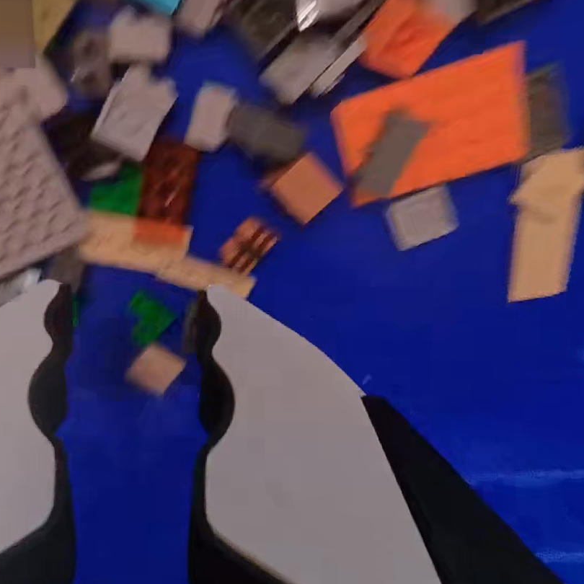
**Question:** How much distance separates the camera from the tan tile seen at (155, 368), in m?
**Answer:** 0.207 meters.

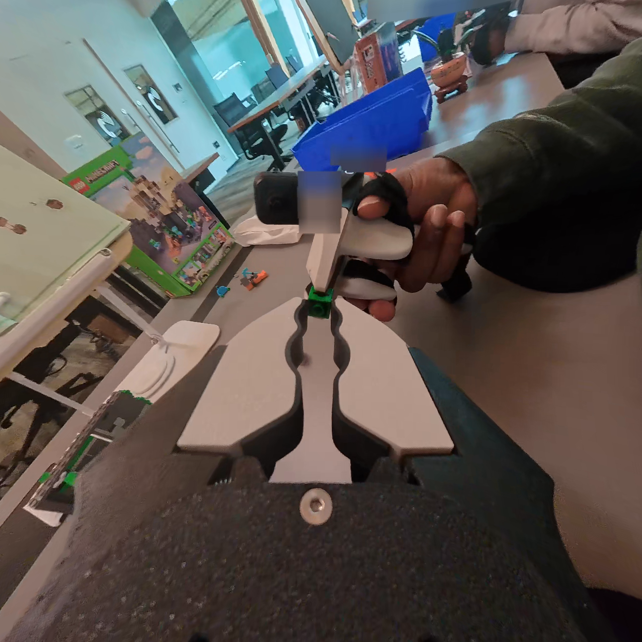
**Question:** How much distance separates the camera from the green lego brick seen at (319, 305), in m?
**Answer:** 0.142 meters.

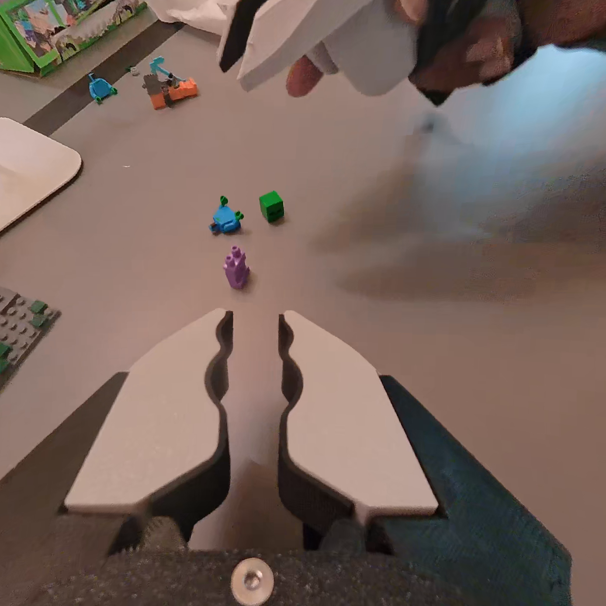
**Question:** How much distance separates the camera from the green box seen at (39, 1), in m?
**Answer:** 0.365 meters.

